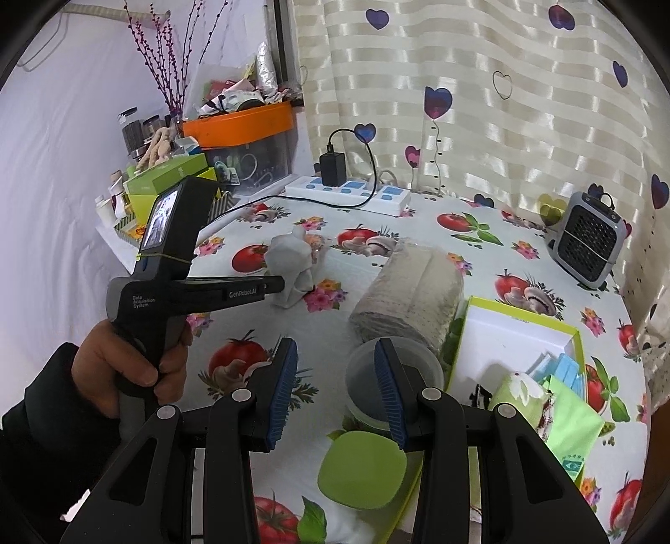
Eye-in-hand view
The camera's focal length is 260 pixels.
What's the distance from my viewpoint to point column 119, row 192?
56.8 centimeters
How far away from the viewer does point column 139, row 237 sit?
48.9 centimeters
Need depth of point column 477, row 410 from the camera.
7.1 centimeters
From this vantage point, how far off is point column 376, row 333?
20.6 centimeters
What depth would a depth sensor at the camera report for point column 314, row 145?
59.3 centimeters
